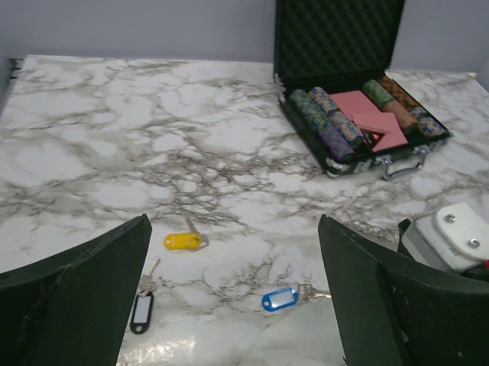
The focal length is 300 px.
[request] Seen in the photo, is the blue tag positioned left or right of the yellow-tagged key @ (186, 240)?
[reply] right
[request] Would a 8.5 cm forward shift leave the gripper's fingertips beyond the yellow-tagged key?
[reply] no
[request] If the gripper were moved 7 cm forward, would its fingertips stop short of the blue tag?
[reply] no
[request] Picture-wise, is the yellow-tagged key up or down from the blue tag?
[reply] up
